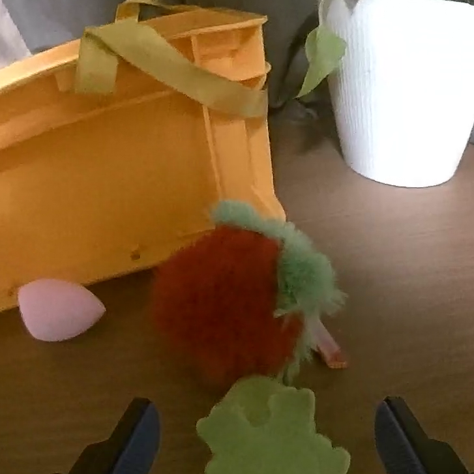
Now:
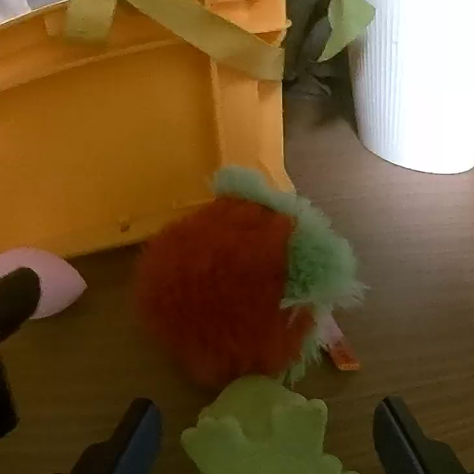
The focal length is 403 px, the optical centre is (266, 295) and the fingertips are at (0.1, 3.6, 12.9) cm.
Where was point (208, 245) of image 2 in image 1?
[211, 267]
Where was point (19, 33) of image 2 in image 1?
[33, 89]
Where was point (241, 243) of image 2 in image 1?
[238, 264]
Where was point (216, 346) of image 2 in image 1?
[222, 352]
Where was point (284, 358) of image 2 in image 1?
[281, 358]
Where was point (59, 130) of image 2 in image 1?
[72, 172]
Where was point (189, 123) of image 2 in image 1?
[187, 161]
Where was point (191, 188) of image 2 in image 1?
[193, 219]
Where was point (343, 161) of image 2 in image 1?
[330, 180]
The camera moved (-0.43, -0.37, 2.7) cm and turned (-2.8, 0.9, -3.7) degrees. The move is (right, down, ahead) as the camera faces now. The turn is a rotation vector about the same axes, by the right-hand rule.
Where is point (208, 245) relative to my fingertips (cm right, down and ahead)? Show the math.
Match in image 1: (211, 267)
Lens distortion: small
With the camera's turn undone = (211, 267) rotated by (2.8, -0.9, 3.7) degrees = (207, 243)
Shift in y = 243 - 245 = -2 px, too small to triangulate
Estimated depth ~ 13.6 cm
Right of the camera = (x - centre x) * depth / focal length = (208 - 266) * 13.6 / 403 = -2.0 cm
Down from the camera = (y - centre y) * depth / focal length = (245 - 295) * 13.6 / 403 = -1.7 cm
From the fingertips = (right, down, depth) - fingertips = (-2.0, -1.7, 13.6) - (0.1, 3.6, 12.9) = (-2.1, -5.3, 0.7) cm
Between the fingers? no
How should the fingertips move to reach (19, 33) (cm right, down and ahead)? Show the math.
Match in image 1: (33, 89)
Lens distortion: too large to triangulate
Estimated depth ~ 11.9 cm
Right of the camera ~ -10.5 cm
Down from the camera ~ -11.1 cm
From the fingertips = (right, down, depth) - fingertips = (-10.5, -11.1, 11.9) - (0.1, 3.6, 12.9) = (-10.6, -14.7, -1.0) cm
Between the fingers? no
